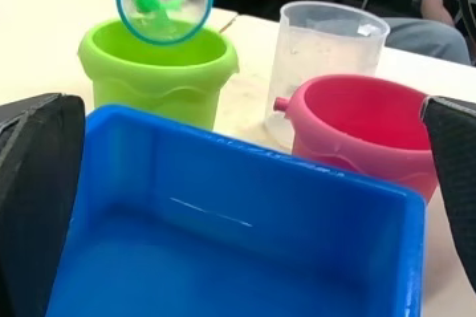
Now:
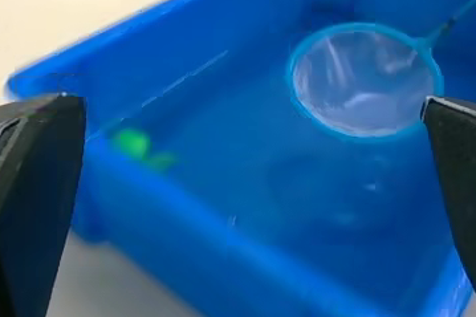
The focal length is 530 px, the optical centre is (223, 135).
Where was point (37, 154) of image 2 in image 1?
on the gripper
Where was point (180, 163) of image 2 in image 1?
out of view
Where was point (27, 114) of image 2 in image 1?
on the gripper
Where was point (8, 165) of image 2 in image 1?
on the gripper
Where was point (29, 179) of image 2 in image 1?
on the gripper
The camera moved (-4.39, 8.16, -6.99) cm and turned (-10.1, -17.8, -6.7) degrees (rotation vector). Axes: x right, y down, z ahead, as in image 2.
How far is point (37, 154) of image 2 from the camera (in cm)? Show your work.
Same point in image 1: it moves with the camera, so can't triangulate
Depth by eye: about 7.1 cm
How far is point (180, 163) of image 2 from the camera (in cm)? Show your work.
Same point in image 1: out of view, so can't triangulate
Depth by eye: about 30.2 cm
